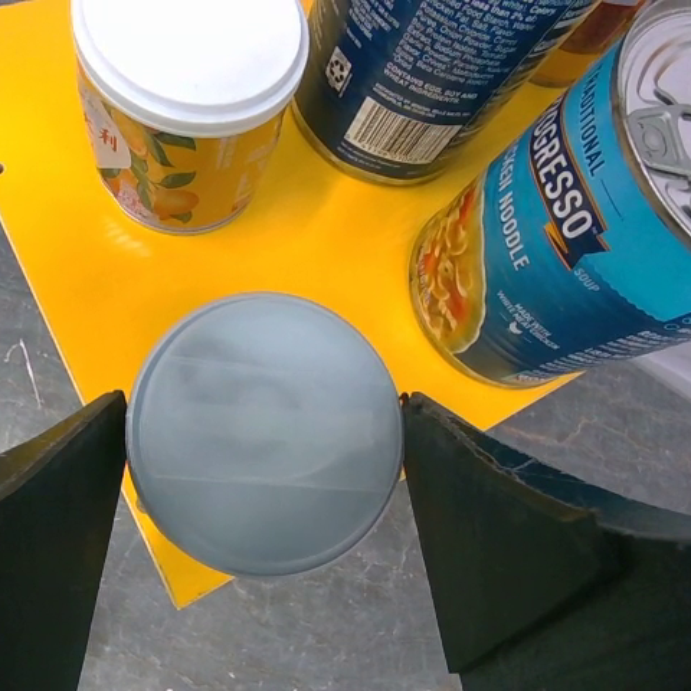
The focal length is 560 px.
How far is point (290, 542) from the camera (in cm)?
13.2
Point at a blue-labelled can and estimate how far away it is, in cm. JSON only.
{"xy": [580, 255], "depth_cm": 14.5}
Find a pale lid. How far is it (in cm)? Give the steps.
Position in the image: (197, 68)
Opposite edges: (84, 68), (303, 68)
Apparent span = 303 - 84 = 219 px
Real span: about 6.0 cm
Depth = focal length * real span / apparent span = 560 * 6.0 / 219 = 15.3 cm
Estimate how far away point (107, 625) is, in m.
0.484
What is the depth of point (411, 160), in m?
0.220
